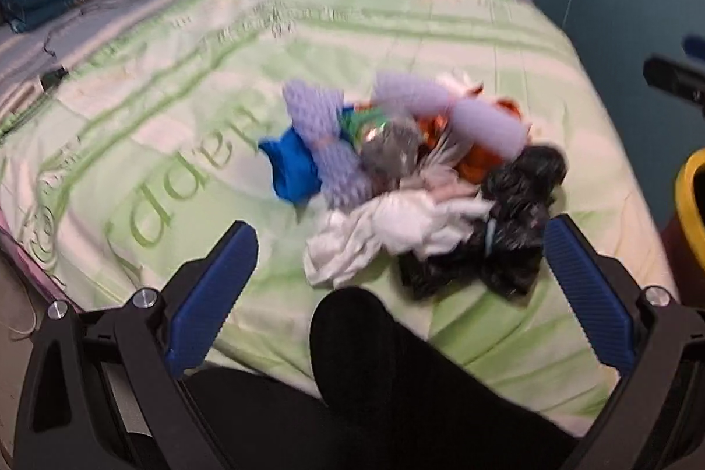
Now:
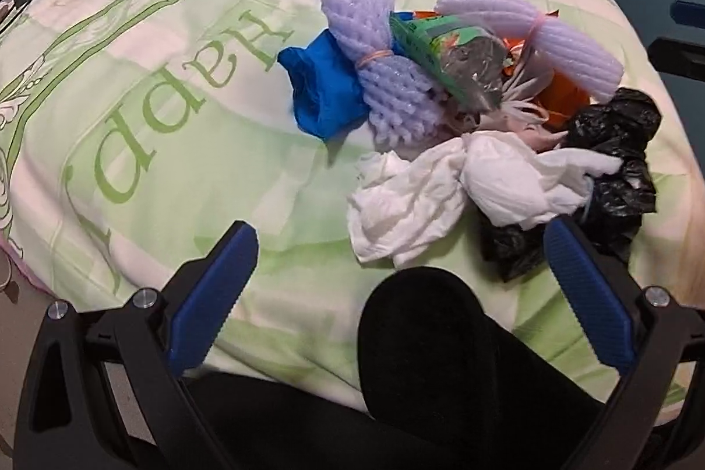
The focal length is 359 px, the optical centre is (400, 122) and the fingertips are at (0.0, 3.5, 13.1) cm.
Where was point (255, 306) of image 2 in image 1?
[241, 315]
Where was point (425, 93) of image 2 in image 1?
[356, 167]
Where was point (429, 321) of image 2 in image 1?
[352, 322]
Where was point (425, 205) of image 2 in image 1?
[353, 245]
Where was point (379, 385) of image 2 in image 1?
[323, 371]
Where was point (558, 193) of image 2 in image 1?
[445, 232]
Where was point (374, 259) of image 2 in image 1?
[320, 282]
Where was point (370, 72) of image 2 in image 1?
[319, 154]
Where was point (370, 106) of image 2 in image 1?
[321, 178]
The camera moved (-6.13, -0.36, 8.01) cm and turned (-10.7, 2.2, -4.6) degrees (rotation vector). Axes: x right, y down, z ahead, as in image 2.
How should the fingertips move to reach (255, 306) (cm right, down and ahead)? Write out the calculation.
Same point in image 1: (241, 315)
Lens distortion: too large to triangulate
Depth by eye ≈ 15.6 cm
Right of the camera ≈ -7.5 cm
Down from the camera ≈ 9.4 cm
From the fingertips = (right, down, depth) - fingertips = (-7.5, 9.4, 15.6) - (0.0, 3.5, 13.1) = (-7.5, 5.9, 2.5) cm
Between the fingers? no
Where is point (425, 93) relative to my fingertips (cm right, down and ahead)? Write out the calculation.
Same point in image 1: (356, 167)
Lens distortion: small
Corrected for the turn = (356, 167) rotated by (10.7, -2.2, 4.6) degrees = (341, 96)
Parallax in x = 341 - 425 = -84 px
Pixels from centre = 341 - 400 = -59 px
Depth = (focal length · move right - pixels from centre · move ahead) / parallax = (359 · (-6.13) - (-59) · 8.01) / (-84) = (-2200.67 - (-472.59)) / (-84) = -1728.08 / (-84) = 20.6 cm
Right of the camera = (x - centre x) · depth / focal length = (425 - 400) · 20.6 / 359 = 1.4 cm
Down from the camera = (y - centre y) · depth / focal length = (93 - 122) · 20.6 / 359 = -1.7 cm
From the fingertips = (right, down, depth) - fingertips = (1.4, -1.7, 20.6) - (0.0, 3.5, 13.1) = (1.4, -5.2, 7.5) cm
Between the fingers? no
